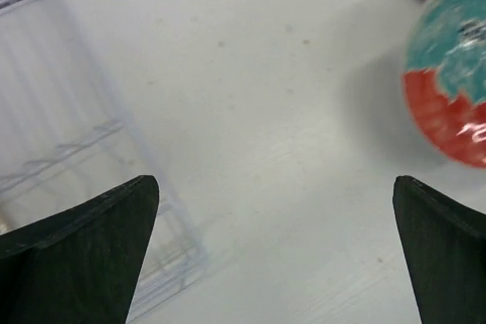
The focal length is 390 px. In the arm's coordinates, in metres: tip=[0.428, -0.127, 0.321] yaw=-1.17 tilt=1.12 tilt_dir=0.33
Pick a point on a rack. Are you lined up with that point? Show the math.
Rack: at (25, 85)
Where the gripper would land if it went straight down: (249, 217)
Offset right in the image ≈ -0.261 m
Offset up in the image ≈ 0.148 m
Image right, in the arm's axes = (cos(yaw), sin(yaw)) = (cos(-1.17), sin(-1.17)) = (0.390, -0.921)
Image up, in the arm's axes = (-sin(yaw), cos(yaw)) = (0.921, 0.390)
Move = offset right × image right + offset up × image up = -0.261 × (0.390, -0.921) + 0.148 × (0.921, 0.390) = (0.035, 0.298) m
Target = tip + move = (0.428, -0.127) + (0.035, 0.298) = (0.463, 0.171) m
Length of the move = √(0.035² + 0.298²) = 0.300 m
Lined up (within 0.02 m)? 0.300 ≥ 0.02, so no
